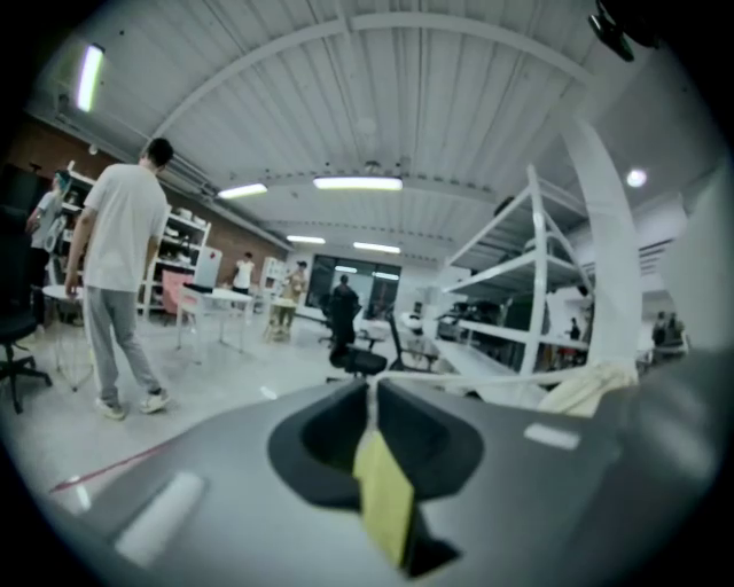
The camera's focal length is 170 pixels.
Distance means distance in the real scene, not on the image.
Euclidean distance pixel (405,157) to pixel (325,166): 1.21 m
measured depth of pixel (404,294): 4.98 m
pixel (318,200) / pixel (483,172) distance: 2.99 m
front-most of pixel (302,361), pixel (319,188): pixel (302,361)
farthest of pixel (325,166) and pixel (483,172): pixel (325,166)
